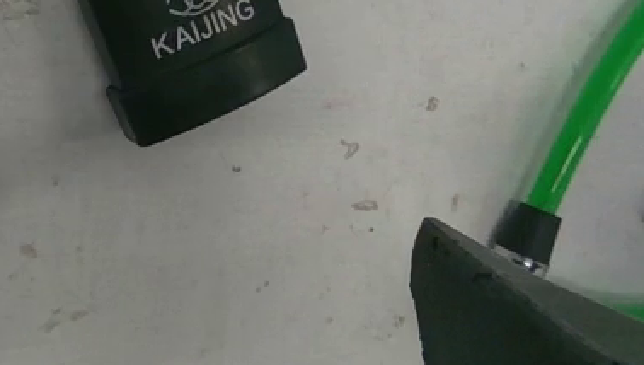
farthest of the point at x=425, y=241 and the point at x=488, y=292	point at x=425, y=241
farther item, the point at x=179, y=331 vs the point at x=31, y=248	point at x=179, y=331
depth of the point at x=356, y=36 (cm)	25.6
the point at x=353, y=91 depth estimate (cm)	26.1
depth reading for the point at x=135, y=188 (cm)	22.9
